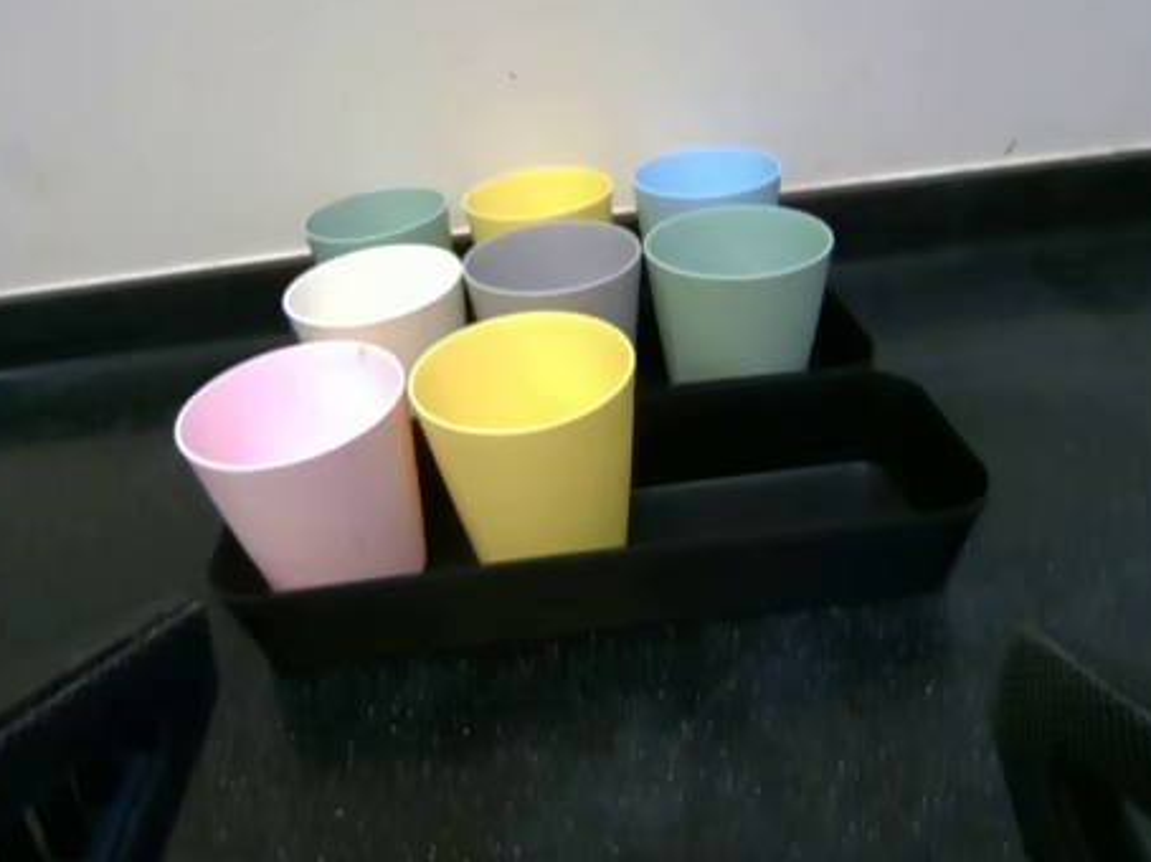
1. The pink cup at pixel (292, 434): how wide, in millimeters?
64 millimeters
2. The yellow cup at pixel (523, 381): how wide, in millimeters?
63 millimeters
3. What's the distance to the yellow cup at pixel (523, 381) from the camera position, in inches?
11.9 inches
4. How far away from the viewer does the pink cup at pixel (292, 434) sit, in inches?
11.4 inches
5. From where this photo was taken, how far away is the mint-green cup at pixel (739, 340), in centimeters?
32.7 centimeters
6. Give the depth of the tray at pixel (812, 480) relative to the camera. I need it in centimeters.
33.2 centimeters
